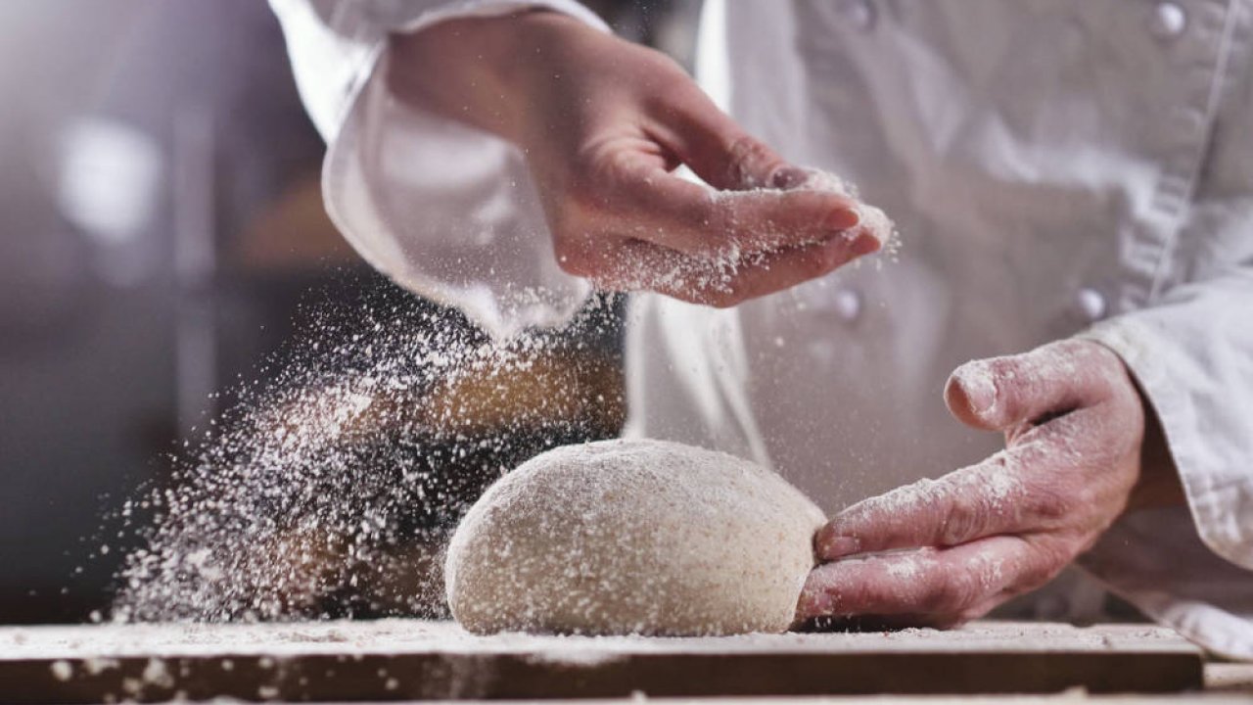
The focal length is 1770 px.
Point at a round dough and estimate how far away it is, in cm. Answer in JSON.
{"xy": [633, 545], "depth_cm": 67.0}
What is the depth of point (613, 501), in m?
0.681
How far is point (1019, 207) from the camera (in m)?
0.846
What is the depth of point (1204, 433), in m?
0.777
